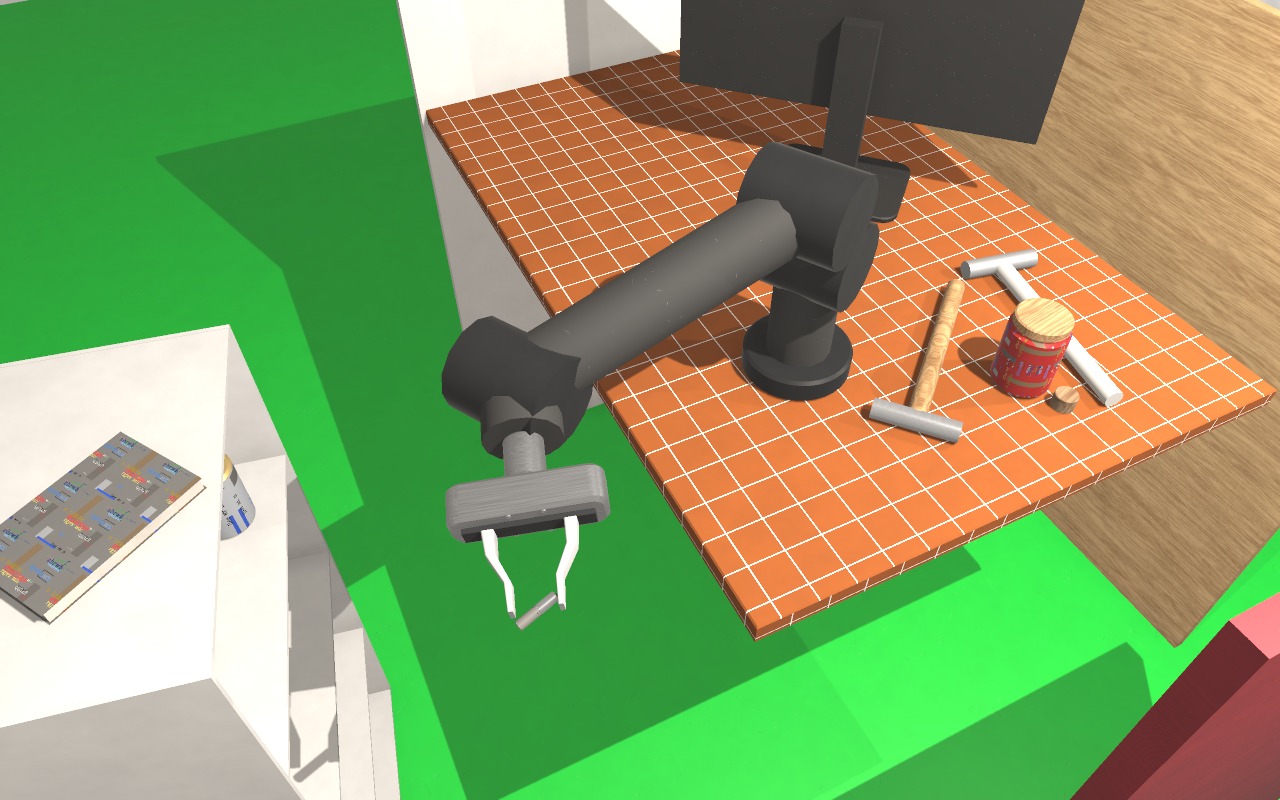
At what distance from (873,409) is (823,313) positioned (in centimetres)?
13.9

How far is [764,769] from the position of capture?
1816mm

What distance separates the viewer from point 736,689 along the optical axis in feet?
6.334

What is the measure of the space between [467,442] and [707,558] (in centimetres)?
145.3

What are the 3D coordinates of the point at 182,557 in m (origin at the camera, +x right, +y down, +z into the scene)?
(-0.470, 0.162, 0.951)

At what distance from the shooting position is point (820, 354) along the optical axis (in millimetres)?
1186

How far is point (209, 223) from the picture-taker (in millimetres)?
3070

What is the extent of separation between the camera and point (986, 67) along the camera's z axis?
4.316ft

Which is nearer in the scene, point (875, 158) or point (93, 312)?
point (875, 158)

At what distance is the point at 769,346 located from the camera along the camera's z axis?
120.6cm

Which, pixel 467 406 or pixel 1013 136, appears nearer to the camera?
pixel 467 406

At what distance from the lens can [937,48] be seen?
132.2 centimetres

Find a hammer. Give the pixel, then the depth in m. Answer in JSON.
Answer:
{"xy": [1023, 291], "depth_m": 1.309}

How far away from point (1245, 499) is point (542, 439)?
143.9 centimetres

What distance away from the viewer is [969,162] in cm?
157.7

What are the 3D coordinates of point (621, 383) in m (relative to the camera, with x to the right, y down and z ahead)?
(-0.024, -0.022, 1.223)

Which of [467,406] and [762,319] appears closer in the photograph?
[467,406]

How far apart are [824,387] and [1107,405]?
1.190ft
